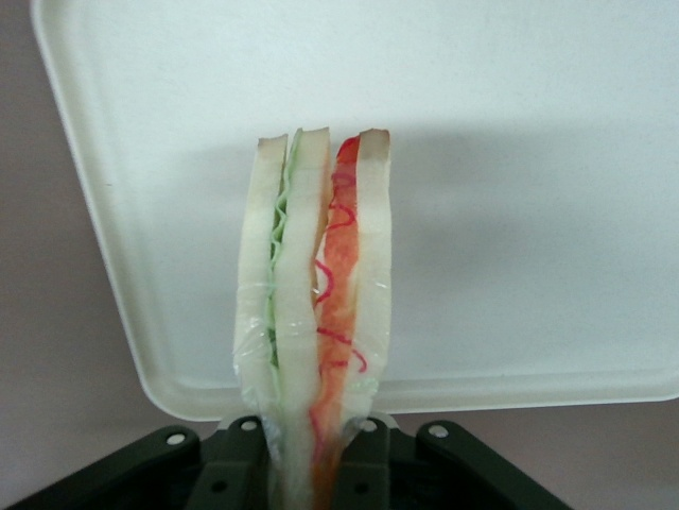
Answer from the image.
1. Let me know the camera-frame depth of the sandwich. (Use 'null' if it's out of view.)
11.7 cm
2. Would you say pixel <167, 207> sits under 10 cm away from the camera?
No
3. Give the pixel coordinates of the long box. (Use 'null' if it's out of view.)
null
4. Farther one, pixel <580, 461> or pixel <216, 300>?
Pixel <580, 461>
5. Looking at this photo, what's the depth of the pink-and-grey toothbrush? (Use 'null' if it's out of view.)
null
